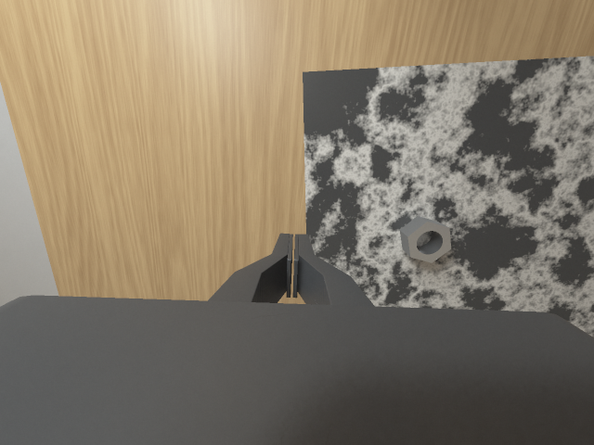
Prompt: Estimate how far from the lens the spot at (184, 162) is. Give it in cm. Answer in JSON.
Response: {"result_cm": 22.8}

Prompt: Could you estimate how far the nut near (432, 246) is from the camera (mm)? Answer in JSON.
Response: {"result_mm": 229}

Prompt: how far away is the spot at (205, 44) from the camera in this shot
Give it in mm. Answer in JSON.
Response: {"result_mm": 197}

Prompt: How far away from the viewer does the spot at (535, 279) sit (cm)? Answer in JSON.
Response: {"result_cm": 24.6}

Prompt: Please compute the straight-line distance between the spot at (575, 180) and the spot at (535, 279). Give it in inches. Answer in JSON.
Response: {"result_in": 4.2}

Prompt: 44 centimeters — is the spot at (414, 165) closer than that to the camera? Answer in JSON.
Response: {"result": true}

